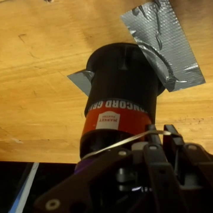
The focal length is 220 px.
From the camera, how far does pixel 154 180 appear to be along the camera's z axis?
8.9 cm

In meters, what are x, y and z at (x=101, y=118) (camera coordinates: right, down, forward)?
(-0.005, 0.012, 0.211)

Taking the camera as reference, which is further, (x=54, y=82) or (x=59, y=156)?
(x=59, y=156)

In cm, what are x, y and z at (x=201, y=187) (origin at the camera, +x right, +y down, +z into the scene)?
(4.3, 3.7, 9.6)

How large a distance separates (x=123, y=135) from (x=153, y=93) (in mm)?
76

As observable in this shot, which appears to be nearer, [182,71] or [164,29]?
[164,29]

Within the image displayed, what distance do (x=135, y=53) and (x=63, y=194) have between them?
18.9 cm

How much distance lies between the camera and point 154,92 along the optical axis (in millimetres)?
249

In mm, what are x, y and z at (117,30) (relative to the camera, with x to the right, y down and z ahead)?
(12, -80, 230)

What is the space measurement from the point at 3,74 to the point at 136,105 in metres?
0.223

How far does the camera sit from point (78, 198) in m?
0.087

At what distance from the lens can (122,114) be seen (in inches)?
8.28

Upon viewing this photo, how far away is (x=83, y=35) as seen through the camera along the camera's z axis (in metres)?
0.245

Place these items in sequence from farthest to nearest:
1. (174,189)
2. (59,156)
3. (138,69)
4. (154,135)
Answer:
(59,156), (138,69), (154,135), (174,189)

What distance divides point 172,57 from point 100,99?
0.097 metres

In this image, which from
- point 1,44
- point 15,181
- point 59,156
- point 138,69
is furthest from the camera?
point 15,181

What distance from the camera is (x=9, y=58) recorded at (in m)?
0.302

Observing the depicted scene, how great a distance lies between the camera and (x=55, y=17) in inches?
9.12

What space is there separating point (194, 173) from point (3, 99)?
1.226 ft

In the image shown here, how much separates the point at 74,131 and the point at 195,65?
0.290 m

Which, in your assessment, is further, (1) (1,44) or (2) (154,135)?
(1) (1,44)

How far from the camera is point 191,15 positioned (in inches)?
7.83

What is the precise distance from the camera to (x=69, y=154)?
58.2 cm
